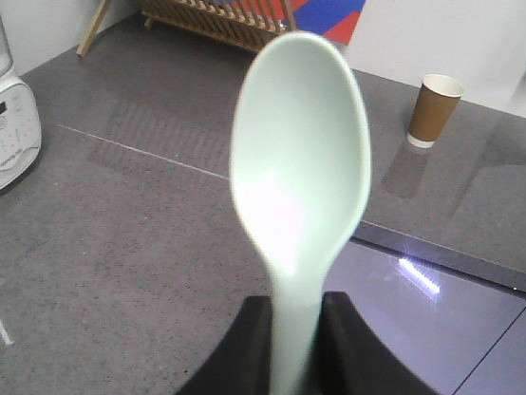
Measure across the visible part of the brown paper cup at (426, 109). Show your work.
True size ≈ 7.0 cm
Endpoints: (415, 106), (449, 116)
Apparent size = √((449 - 415)² + (116 - 106)²) = 35 px
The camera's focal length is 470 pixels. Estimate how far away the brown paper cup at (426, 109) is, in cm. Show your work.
Distance = focal length × true size / apparent size = 470 × 7.0 / 35 = 94.0 cm
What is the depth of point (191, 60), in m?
1.138
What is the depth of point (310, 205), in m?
0.138
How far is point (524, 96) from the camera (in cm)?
118.0
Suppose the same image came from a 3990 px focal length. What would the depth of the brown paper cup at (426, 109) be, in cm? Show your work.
Distance = focal length × true size / apparent size = 3990 × 7.0 / 35 = 798.0 cm
